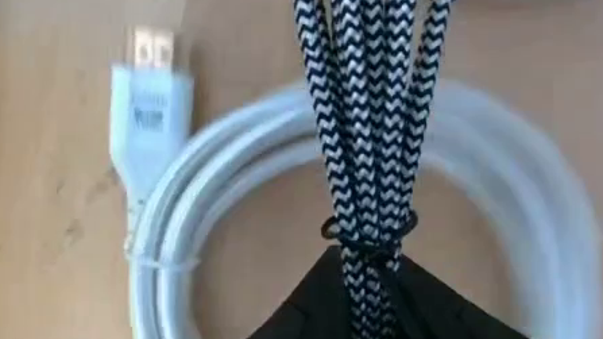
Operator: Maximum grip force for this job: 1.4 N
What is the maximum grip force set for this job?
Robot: 1.4 N
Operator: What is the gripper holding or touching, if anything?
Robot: A bundled black-and-white braided cord
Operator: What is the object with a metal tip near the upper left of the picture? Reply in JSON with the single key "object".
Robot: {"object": "cable connector plug"}
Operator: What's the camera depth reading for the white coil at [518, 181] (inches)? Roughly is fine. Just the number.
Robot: 5
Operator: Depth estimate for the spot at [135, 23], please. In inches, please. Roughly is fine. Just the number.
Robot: 5
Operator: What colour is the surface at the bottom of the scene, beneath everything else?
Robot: The surface is a light brown or tan colour.
